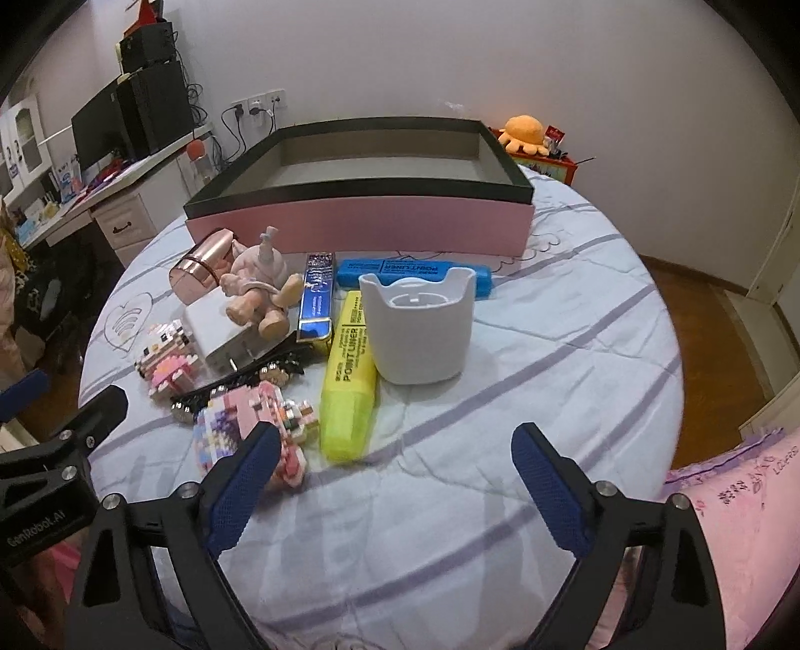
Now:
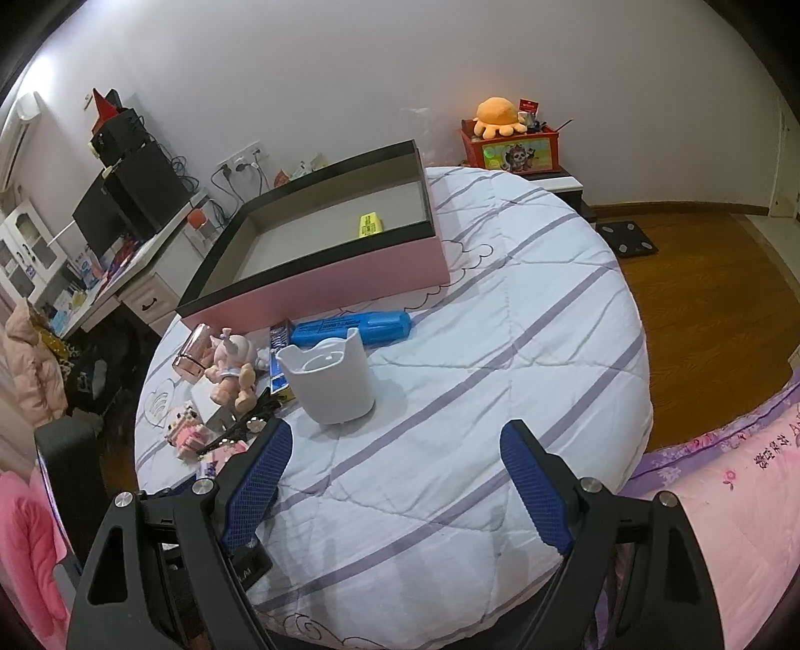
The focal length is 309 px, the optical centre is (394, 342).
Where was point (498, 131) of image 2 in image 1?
[522, 147]
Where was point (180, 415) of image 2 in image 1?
[167, 337]
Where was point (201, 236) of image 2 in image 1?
[194, 169]
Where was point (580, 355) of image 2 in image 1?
[644, 353]
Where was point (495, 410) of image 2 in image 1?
[585, 386]
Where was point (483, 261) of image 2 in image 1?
[552, 248]
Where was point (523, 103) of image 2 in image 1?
[550, 129]
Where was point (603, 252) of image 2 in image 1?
[648, 274]
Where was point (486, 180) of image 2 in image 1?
[541, 181]
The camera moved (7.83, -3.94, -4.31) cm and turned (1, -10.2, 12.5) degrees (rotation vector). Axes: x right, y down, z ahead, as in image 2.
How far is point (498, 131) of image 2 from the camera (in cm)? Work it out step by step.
Same point in image 1: (522, 147)
Lens distortion: too large to triangulate
Depth ≈ 82.3 cm
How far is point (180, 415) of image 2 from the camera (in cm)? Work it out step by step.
Same point in image 1: (167, 337)
Lens distortion: too large to triangulate
Depth ≈ 22.3 cm
